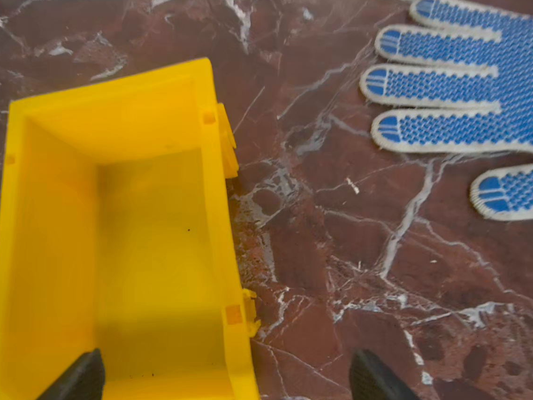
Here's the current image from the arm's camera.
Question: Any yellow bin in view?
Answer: yes

